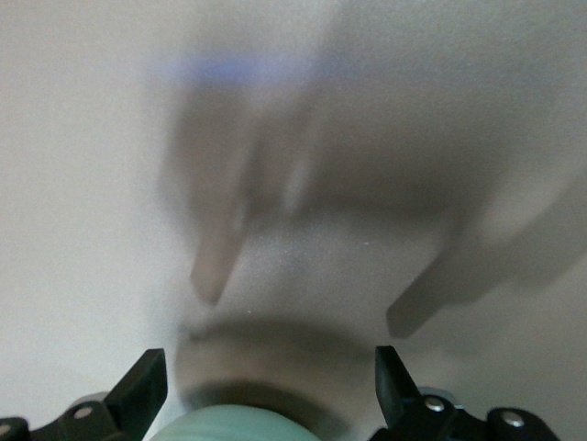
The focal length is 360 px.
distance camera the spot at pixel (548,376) 15.6 centimeters.
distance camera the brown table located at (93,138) 13.2 centimeters.
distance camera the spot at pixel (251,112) 11.8 centimeters.
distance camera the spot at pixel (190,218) 14.4 centimeters.
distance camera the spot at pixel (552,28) 9.3 centimeters.
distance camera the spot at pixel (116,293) 17.4 centimeters.
